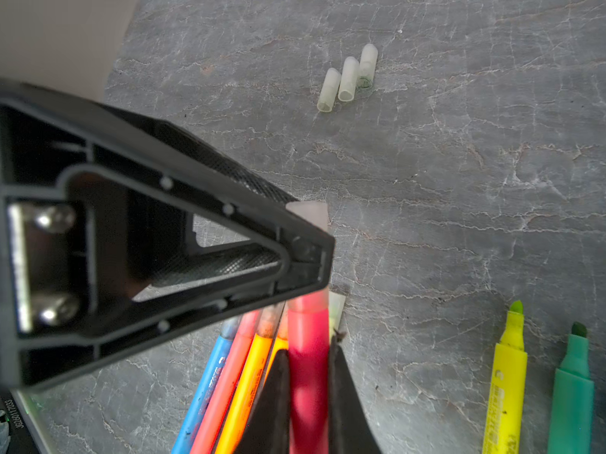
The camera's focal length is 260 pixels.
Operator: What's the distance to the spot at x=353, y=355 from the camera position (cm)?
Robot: around 19.1 centimetres
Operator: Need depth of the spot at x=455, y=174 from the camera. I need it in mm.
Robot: around 192 millimetres
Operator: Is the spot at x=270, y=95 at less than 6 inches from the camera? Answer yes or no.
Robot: no
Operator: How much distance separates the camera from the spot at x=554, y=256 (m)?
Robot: around 0.160 metres
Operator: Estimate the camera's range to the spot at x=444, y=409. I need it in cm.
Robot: around 16.4 centimetres
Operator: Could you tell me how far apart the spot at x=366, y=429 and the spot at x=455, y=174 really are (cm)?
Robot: around 18.4 centimetres
